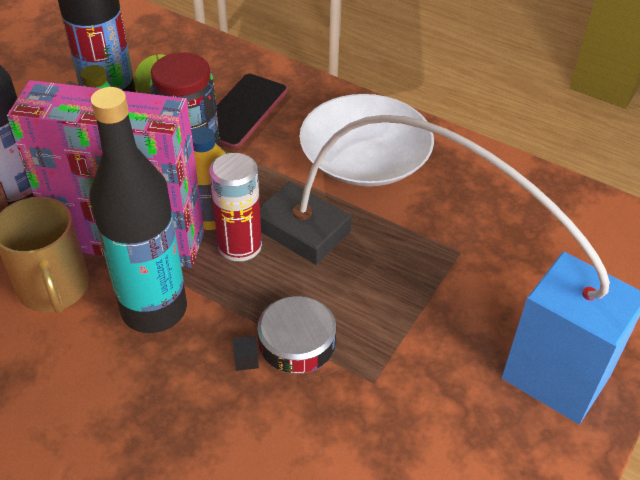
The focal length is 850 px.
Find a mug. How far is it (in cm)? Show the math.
Location: (46, 263)
Opposite edges: (25, 199), (59, 312)
Apparent size = sqrt((59 - 25)^2 + (312 - 199)^2) = 118 px
Real size: about 13.5 cm
Distance from the camera = focal length * real size / apparent size = 850 * 13.5 / 118 = 97.2 cm
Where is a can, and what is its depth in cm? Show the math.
Location: (236, 206)
Opposite edges: (214, 208), (259, 205)
Apparent size = sqrt((259 - 214)^2 + (208 - 205)^2) = 45 px
Real size: about 5.1 cm
Distance from the camera = focal length * real size / apparent size = 850 * 5.1 / 45 = 96.3 cm
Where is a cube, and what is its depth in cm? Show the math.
Location: (245, 353)
Opposite edges: (244, 337), (247, 369)
Apparent size = sqrt((247 - 244)^2 + (369 - 337)^2) = 32 px
Real size: about 3.4 cm
Distance from the camera = focal length * real size / apparent size = 850 * 3.4 / 32 = 90.3 cm
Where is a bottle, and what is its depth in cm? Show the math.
Location: (135, 223)
Opposite edges: (95, 219), (169, 200)
Apparent size = sqrt((169 - 95)^2 + (219 - 200)^2) = 76 px
Real size: about 7.3 cm
Distance from the camera = focal length * real size / apparent size = 850 * 7.3 / 76 = 81.6 cm
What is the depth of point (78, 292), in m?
0.971
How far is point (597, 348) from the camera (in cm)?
78.7
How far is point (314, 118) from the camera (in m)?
1.145
